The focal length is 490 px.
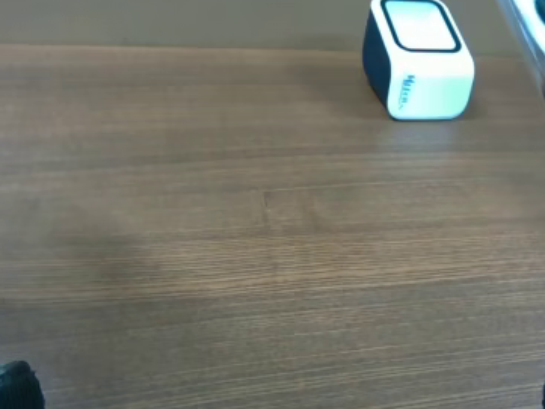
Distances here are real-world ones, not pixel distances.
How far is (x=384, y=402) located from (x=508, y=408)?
2.67 inches

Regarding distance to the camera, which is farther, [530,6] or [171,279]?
[171,279]

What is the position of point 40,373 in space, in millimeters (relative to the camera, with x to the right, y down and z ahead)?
(-119, 87, 255)

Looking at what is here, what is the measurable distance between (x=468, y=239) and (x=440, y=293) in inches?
2.58

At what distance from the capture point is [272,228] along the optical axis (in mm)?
353

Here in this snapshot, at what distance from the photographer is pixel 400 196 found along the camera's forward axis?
39.2 centimetres

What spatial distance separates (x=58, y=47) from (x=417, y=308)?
1.571 feet

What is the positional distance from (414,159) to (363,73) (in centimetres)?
17.3

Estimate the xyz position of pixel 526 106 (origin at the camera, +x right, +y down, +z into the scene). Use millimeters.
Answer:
(285, -110, 537)

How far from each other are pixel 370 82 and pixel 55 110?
31.7 cm

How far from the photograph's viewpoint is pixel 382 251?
13.45 inches

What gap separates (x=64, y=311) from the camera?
0.285 metres

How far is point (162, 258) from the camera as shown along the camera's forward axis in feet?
1.059

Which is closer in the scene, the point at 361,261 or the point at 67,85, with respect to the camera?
the point at 361,261

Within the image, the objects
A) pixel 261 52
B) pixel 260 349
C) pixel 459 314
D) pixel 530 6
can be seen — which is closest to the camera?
pixel 530 6

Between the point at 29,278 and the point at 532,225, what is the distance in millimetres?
361

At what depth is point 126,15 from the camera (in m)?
0.559

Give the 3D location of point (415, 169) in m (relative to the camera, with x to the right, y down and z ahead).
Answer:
(0.126, -0.030, 0.425)

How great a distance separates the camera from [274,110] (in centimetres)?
48.4

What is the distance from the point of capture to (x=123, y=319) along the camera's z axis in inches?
11.17

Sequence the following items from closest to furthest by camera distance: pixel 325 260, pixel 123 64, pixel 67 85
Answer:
pixel 325 260, pixel 67 85, pixel 123 64

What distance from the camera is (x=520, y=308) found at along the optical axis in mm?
308

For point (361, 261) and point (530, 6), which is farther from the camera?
point (361, 261)
